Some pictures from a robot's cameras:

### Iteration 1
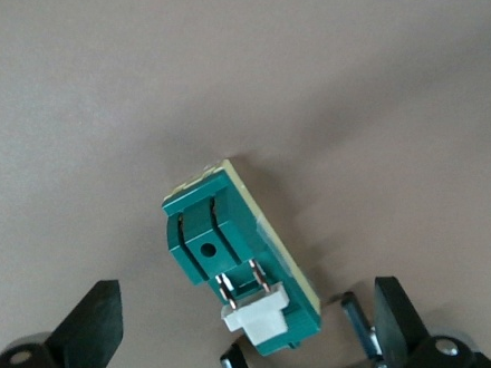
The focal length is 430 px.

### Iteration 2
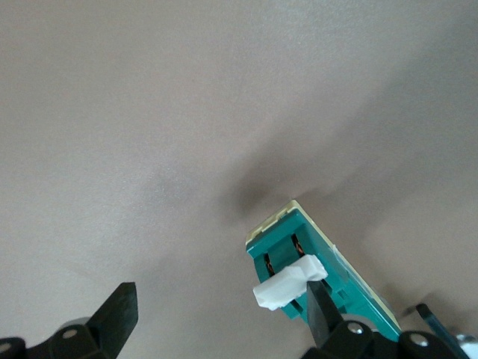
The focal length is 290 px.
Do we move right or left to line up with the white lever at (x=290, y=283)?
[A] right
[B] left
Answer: [A]
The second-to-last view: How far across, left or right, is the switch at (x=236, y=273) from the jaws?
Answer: Left 12 mm
